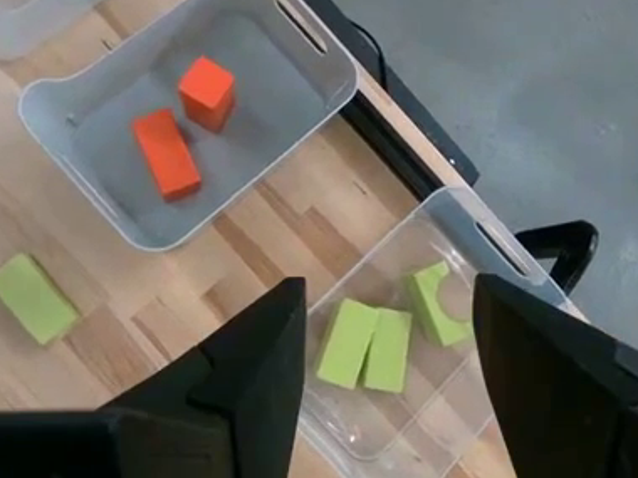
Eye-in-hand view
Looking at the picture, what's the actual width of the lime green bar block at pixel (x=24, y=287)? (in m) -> Around 0.032 metres, I'd say.
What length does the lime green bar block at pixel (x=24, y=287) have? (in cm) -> I'd put the lime green bar block at pixel (x=24, y=287) at 6.4 centimetres.
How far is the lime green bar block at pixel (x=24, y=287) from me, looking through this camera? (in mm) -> 387 millimetres from the camera.
